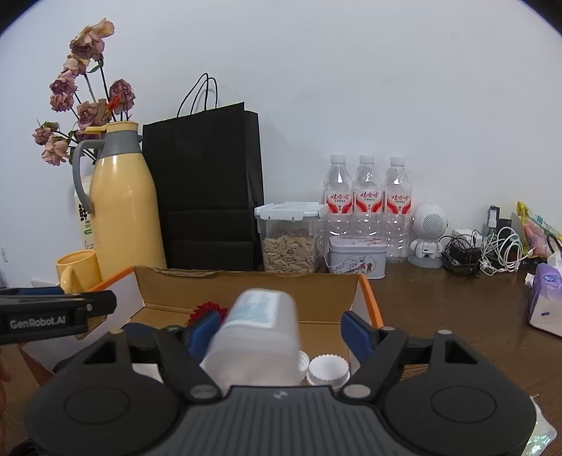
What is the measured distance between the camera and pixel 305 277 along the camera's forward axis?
307 mm

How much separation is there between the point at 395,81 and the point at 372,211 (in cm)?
31.1

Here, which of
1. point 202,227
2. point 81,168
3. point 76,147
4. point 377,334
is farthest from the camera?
point 81,168

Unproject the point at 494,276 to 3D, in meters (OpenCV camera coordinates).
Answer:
(0.448, 0.049, 0.415)

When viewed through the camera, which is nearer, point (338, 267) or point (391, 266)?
point (338, 267)

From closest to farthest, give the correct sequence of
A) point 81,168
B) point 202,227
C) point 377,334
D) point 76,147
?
point 377,334 → point 76,147 → point 202,227 → point 81,168

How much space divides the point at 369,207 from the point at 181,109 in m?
0.495

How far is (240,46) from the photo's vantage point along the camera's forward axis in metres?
0.468

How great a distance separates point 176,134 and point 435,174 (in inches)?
22.17

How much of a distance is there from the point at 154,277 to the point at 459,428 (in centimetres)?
38.1

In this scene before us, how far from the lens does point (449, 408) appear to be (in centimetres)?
4.3

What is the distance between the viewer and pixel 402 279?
44.5cm

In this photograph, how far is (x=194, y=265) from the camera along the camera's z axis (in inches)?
20.60

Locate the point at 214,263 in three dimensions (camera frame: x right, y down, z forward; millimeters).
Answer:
(-135, 19, 512)

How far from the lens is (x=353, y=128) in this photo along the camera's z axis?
500 mm

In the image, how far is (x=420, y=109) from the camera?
457mm

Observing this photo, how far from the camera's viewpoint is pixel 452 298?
0.358m

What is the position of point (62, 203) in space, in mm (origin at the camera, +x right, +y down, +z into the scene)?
(-784, -179, 676)

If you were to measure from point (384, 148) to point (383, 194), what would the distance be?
0.107 meters

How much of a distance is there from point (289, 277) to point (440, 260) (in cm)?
39.3

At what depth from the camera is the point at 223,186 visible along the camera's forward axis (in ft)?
1.528

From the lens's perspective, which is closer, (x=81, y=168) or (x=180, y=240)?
(x=180, y=240)

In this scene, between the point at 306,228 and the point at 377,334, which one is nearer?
the point at 377,334
